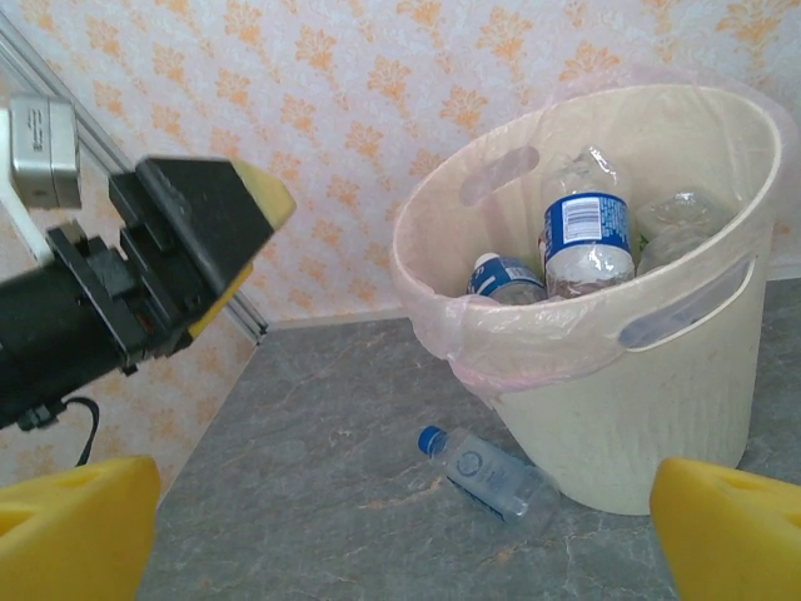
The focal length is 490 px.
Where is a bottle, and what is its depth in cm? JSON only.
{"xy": [507, 487], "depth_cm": 45.7}
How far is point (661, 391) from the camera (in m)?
0.312
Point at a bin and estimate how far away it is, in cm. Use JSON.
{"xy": [613, 381], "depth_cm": 30.1}
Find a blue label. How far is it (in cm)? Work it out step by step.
Location: (588, 218)
Endpoints: (545, 229), (627, 219)
Apparent size = √((627 - 545)² + (229 - 219)²) = 83 px
Real size ≈ 5.4 cm
Depth = focal length · real size / apparent size = 490 · 5.4 / 83 = 31.9 cm
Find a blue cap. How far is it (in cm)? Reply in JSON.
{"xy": [432, 437], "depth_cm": 55.2}
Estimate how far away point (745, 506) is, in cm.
7.1
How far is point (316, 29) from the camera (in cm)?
56.0
